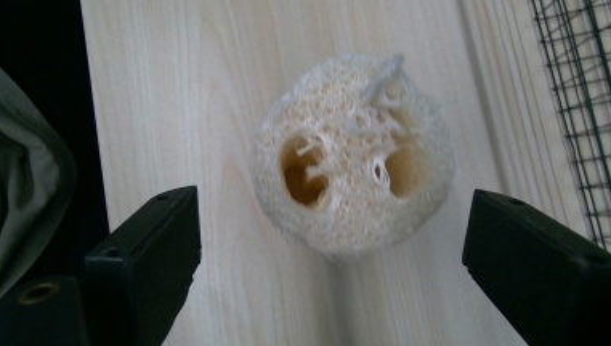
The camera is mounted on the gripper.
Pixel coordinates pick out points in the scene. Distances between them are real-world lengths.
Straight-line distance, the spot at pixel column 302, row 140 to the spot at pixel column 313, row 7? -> The distance is about 123 mm.
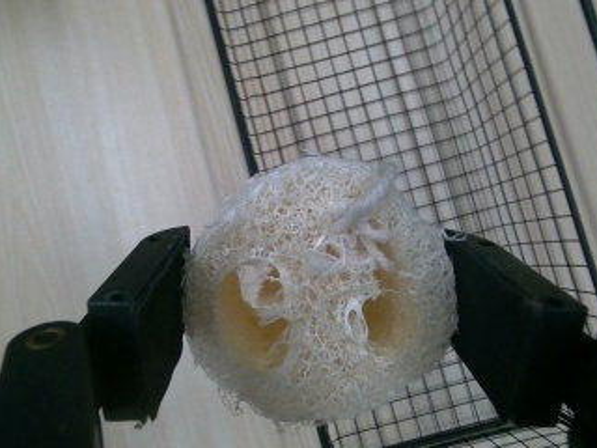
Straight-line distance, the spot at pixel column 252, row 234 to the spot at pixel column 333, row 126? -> The distance is about 222 mm.
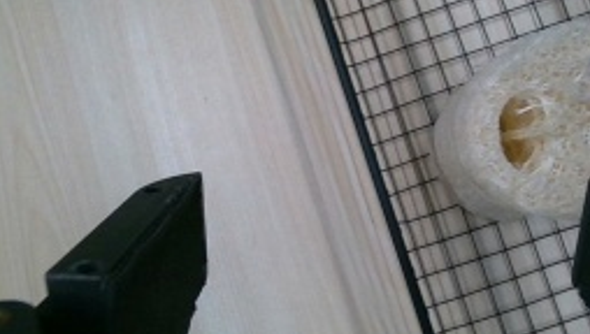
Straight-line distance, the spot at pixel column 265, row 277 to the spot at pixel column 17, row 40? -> The distance is about 184 mm.
